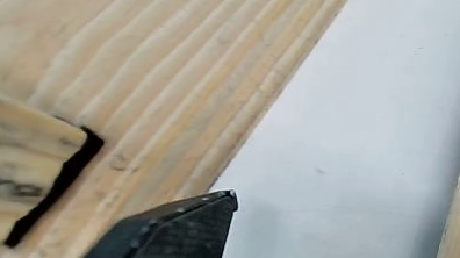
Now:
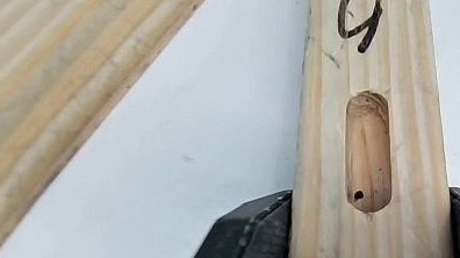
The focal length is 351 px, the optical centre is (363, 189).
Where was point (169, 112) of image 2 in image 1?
[301, 131]
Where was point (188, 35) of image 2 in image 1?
[312, 65]
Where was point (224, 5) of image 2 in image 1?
[341, 39]
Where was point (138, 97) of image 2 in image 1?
[275, 118]
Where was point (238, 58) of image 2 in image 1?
[356, 85]
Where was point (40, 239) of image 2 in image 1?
hidden
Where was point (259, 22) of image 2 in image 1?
[372, 54]
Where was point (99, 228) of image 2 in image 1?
[251, 226]
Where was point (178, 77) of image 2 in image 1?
[306, 101]
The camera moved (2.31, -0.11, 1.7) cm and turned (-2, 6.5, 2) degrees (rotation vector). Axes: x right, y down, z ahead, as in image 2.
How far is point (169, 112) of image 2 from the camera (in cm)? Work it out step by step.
Same point in image 1: (301, 131)
Lens distortion: small
Corrected for the turn = (301, 131) rotated by (2, -6.5, -2) degrees = (256, 120)
Parallax in x = 256 - 169 = 87 px
Pixels from centre = 256 - 363 = -107 px
Depth = (focal length × move right - pixels from centre × move ahead) / parallax = (351 × 2.31 - (-107) × 1.7) / 87 = (810.81 - (-181.9)) / 87 = 992.71 / 87 = 11.4 cm
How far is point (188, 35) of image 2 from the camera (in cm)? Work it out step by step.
Same point in image 1: (312, 65)
Lens distortion: small
Corrected for the turn = (312, 65) rotated by (2, -6.5, -2) degrees = (265, 50)
Parallax in x = 265 - 188 = 77 px
Pixels from centre = 265 - 363 = -98 px
Depth = (focal length × move right - pixels from centre × move ahead) / parallax = (351 × 2.31 - (-98) × 1.7) / 77 = (810.81 - (-166.6)) / 77 = 977.41 / 77 = 12.7 cm
